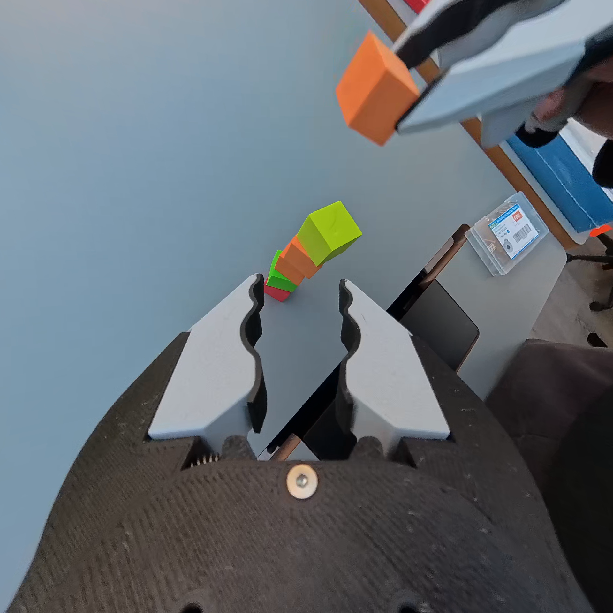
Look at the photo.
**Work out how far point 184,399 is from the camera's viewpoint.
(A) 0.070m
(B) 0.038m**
(A) 0.070m

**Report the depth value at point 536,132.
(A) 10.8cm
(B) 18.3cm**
(B) 18.3cm

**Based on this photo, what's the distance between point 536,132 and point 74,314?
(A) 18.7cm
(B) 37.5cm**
(B) 37.5cm

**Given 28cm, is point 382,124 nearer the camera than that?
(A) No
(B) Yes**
(B) Yes

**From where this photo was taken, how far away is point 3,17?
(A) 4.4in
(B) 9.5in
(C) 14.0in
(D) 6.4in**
(B) 9.5in

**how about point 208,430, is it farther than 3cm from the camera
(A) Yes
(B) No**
(A) Yes

